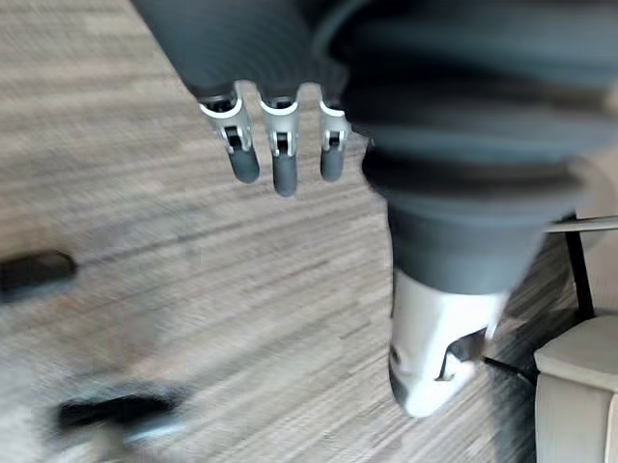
What's the depth to the spot at (376, 183) (mm)?
=> Somewhere near 62 mm.
closest to cam between the spot at (304, 337) and the spot at (126, 309)?
=> The closer one is the spot at (126, 309).
From this vantage point, how far off is the grey striped carpet floor at (193, 280) (mm)?
=> About 552 mm.
